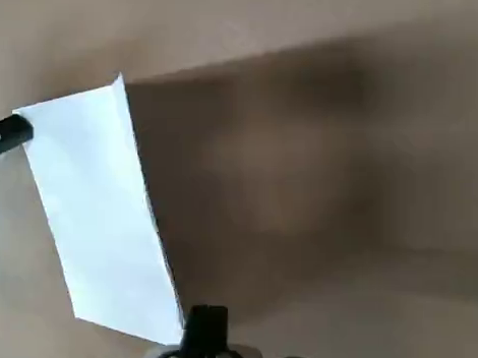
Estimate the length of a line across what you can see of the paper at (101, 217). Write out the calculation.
Actual size ≈ 20.9 cm
Edges: (68, 95), (133, 335)
Size in the image = √((133 - 68)² + (335 - 95)²) = 249 px
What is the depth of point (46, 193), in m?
0.358
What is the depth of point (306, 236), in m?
0.203
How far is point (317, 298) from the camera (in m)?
0.212
